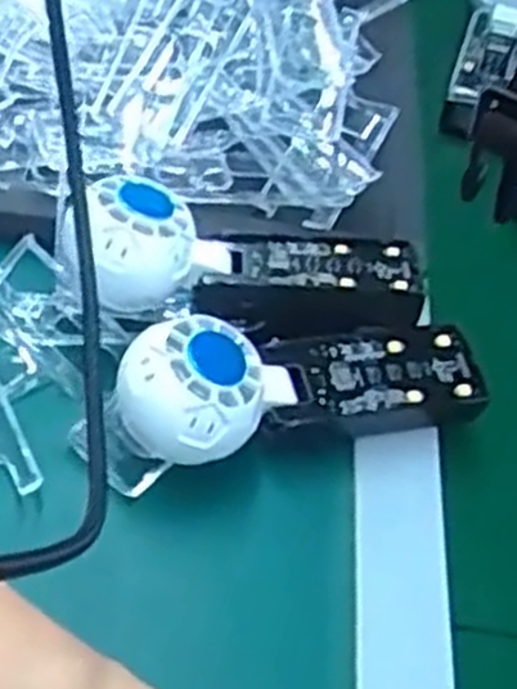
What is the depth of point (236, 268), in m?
0.447
